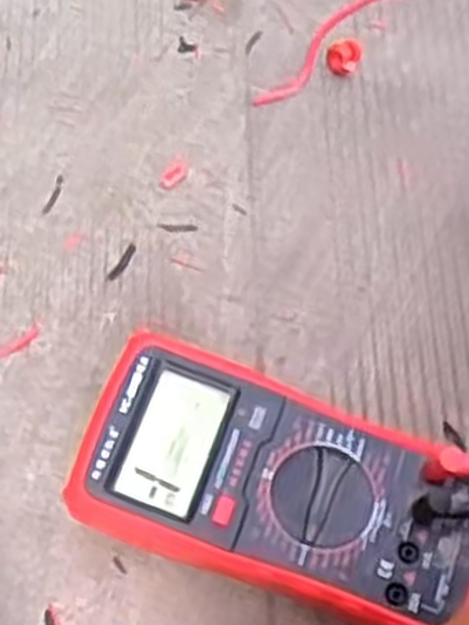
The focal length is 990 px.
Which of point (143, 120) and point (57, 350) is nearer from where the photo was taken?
point (57, 350)

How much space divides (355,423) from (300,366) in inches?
2.43

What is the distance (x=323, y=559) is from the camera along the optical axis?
0.432 meters

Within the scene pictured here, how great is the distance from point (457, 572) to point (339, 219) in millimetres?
204

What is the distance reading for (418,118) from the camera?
0.579m

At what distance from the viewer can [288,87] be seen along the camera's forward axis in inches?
23.09

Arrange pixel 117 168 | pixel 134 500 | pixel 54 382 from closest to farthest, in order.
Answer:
1. pixel 134 500
2. pixel 54 382
3. pixel 117 168

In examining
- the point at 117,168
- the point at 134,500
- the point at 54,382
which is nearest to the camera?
the point at 134,500

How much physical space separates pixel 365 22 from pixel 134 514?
0.337m

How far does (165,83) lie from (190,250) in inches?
4.38

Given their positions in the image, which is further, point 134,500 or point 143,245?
point 143,245

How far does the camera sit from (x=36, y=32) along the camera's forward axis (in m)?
0.603

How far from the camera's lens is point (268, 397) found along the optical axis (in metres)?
0.459

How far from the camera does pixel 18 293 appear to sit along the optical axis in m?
0.528

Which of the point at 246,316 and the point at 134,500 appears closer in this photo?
the point at 134,500

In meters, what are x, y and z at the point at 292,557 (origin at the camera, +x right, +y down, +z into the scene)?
(0.025, 0.106, 0.432)

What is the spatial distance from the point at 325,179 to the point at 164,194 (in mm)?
91

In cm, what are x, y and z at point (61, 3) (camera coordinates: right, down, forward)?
(-10.7, -19.2, 61.0)

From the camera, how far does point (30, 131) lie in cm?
57.3

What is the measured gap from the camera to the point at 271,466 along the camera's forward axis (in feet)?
1.469

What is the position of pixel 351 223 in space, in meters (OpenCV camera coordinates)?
(0.064, -0.049, 0.552)

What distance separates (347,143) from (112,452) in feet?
0.792

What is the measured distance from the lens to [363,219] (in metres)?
0.553
